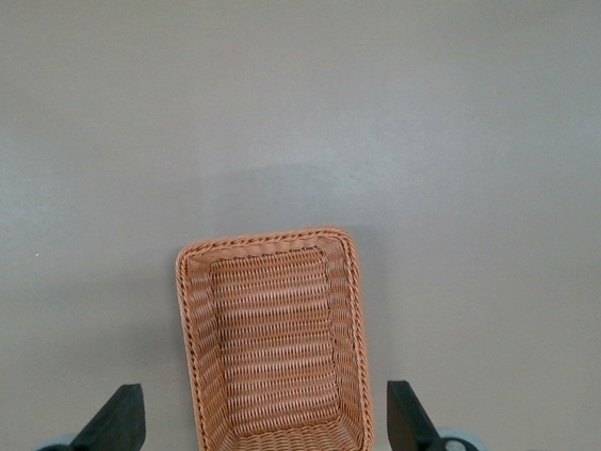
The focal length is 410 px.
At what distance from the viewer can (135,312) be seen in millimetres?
604

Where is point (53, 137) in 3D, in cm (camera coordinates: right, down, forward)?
(-35.5, -12.7, 58.7)

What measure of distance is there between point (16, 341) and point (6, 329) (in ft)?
0.07

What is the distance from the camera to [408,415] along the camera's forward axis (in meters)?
0.12

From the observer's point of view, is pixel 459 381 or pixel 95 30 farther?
pixel 459 381

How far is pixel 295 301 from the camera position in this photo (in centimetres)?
61.1

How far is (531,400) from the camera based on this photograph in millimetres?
639

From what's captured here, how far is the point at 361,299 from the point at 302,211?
0.16 meters

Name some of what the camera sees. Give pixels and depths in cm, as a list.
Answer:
- basket [275, 350]: 61.0 cm

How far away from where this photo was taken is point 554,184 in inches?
24.68

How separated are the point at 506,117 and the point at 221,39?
433 millimetres

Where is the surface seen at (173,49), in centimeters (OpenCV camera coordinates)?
(-18.2, -25.1, 59.0)

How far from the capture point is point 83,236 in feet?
1.95

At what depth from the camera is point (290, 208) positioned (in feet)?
2.00

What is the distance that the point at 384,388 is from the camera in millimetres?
627

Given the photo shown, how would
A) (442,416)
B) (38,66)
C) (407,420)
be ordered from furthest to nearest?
(442,416), (38,66), (407,420)

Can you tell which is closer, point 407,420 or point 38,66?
point 407,420

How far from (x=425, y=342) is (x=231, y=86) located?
478mm
